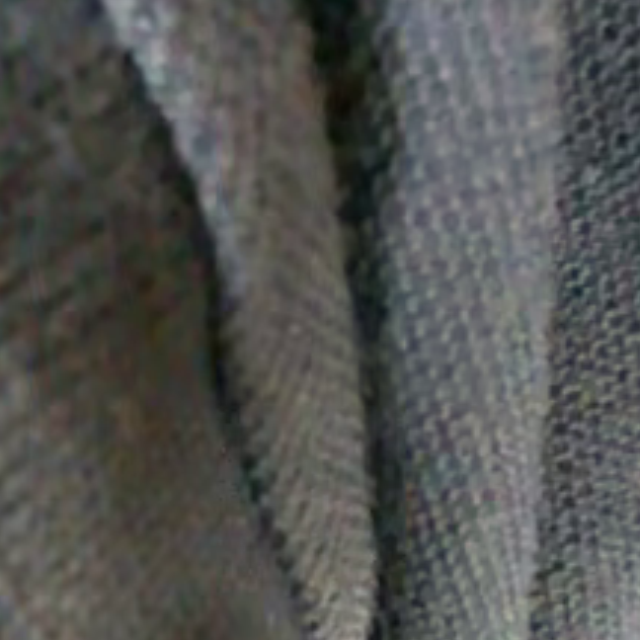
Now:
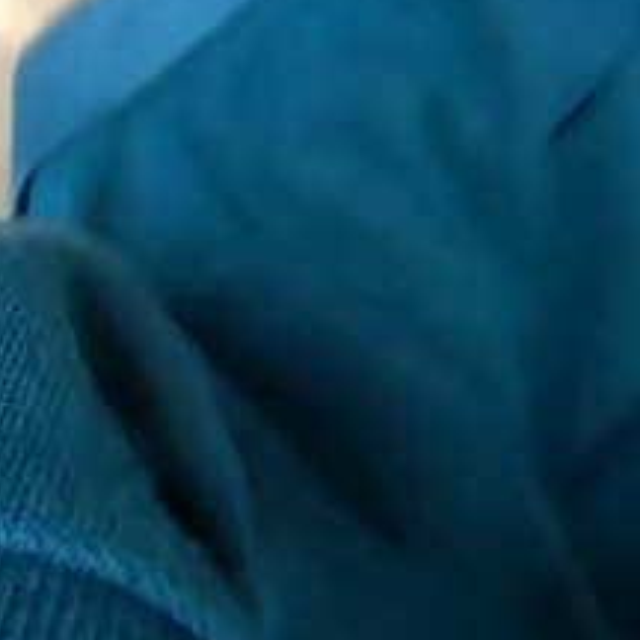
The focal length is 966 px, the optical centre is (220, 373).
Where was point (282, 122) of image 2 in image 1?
out of view
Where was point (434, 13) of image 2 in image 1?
out of view
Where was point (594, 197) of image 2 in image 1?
out of view
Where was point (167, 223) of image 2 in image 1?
out of view
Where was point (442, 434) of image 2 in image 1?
out of view
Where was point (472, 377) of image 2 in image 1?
out of view
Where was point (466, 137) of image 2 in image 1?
out of view
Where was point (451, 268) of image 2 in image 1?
out of view
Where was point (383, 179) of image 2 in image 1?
out of view
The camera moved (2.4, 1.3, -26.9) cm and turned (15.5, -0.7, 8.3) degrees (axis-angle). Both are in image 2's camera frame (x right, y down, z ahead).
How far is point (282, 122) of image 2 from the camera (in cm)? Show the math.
Match in image 1: out of view, so can't triangulate
Estimated depth ~ 32.1 cm
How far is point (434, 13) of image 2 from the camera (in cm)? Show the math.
Match in image 1: out of view, so can't triangulate
Estimated depth ~ 31.1 cm
